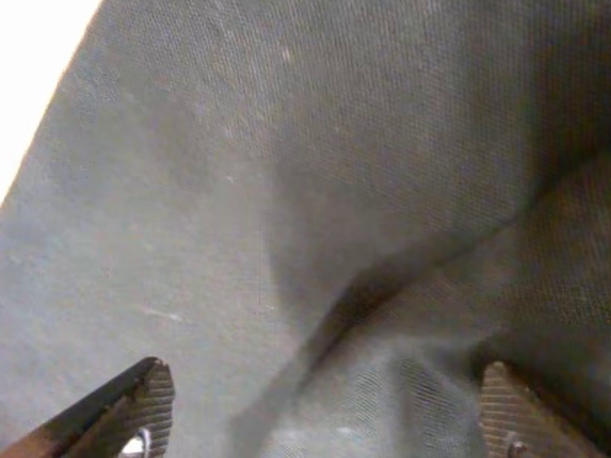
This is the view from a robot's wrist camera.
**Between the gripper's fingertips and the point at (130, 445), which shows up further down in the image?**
In the image, the point at (130, 445) appears further down.

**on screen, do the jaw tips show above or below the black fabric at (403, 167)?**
The jaw tips appear below the black fabric at (403, 167) in the shot.

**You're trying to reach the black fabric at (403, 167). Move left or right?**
Right, no doubt.

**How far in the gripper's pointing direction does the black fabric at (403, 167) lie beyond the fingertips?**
0.030m ahead.

